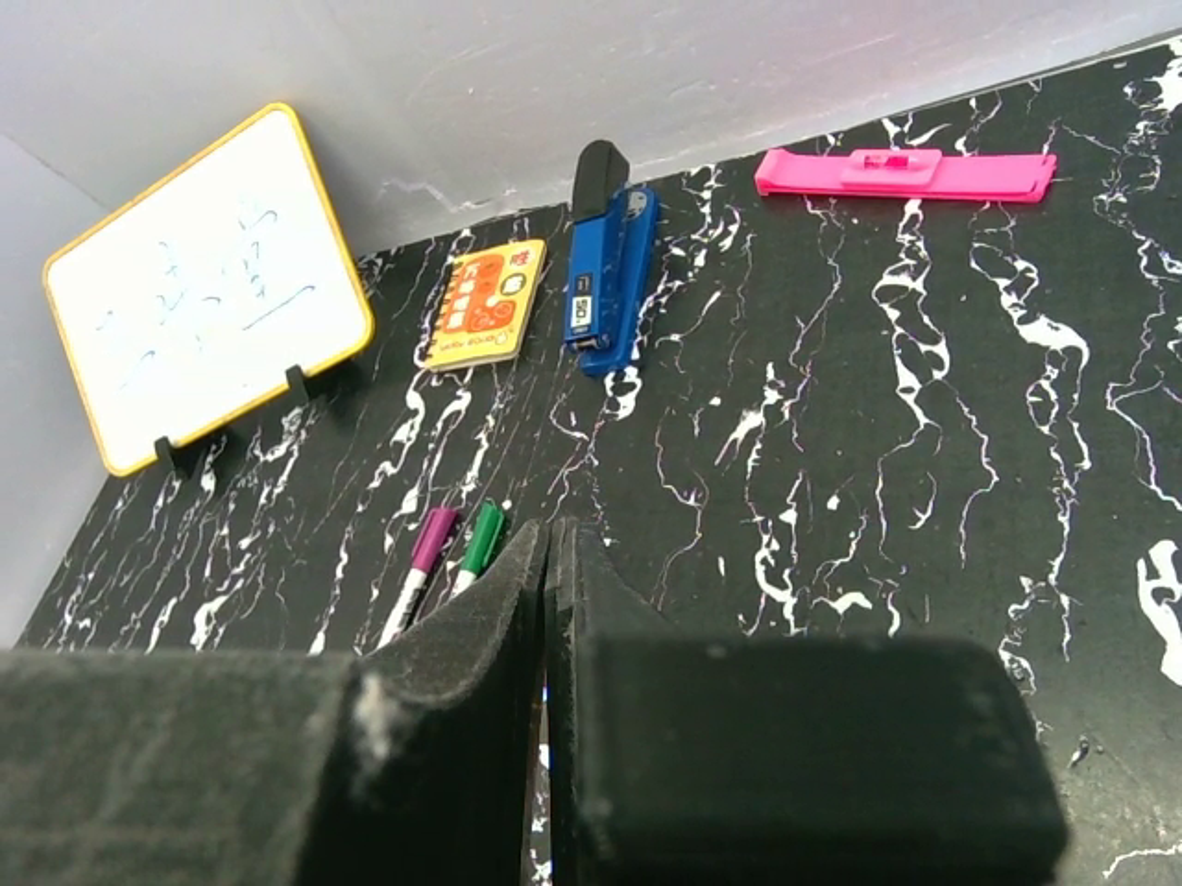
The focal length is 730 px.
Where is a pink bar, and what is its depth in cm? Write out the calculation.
Position in the image: (909, 174)
Edge pixels: (758, 169), (1049, 178)
Size in the image = √((1049 - 758)² + (178 - 169)²) = 291 px
True size ≈ 15.6 cm
Distance from the camera = focal length × true size / size in the image = 730 × 15.6 / 291 = 39.1 cm
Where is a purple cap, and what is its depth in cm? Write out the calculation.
Position in the image: (433, 536)
Edge pixels: (417, 569), (446, 508)
Size in the image = √((446 - 417)² + (569 - 508)²) = 68 px
True size ≈ 4.0 cm
Distance from the camera = focal length × true size / size in the image = 730 × 4.0 / 68 = 42.9 cm
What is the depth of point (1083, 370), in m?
0.308
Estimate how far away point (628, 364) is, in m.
0.438
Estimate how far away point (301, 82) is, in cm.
54.9
